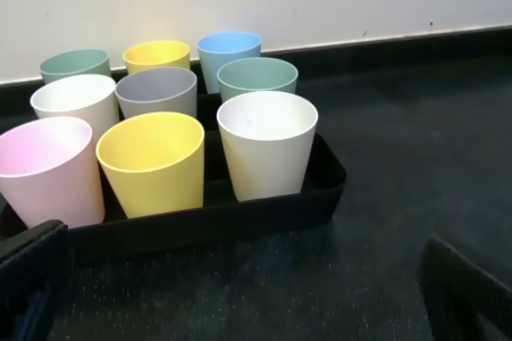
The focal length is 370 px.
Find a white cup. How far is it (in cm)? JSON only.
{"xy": [267, 146], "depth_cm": 25.0}
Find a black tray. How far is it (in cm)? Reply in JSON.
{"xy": [212, 221], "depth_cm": 26.6}
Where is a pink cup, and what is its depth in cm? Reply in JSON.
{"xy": [44, 173], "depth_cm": 23.2}
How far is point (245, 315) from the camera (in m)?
0.23
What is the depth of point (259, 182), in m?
0.27
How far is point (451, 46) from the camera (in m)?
0.54
